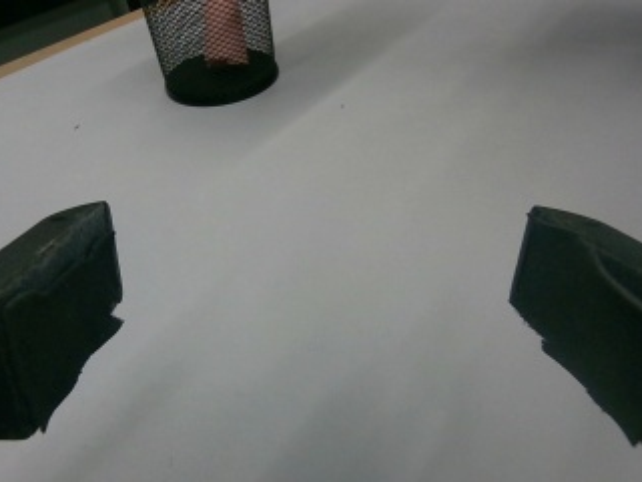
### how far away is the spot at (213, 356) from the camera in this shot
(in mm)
155 mm.

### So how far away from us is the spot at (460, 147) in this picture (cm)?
23.9 cm.

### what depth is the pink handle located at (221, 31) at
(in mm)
285 mm.

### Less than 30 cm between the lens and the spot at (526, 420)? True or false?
True.

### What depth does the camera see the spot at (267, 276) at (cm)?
18.1 cm.

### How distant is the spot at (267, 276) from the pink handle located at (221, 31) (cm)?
19.1 cm.

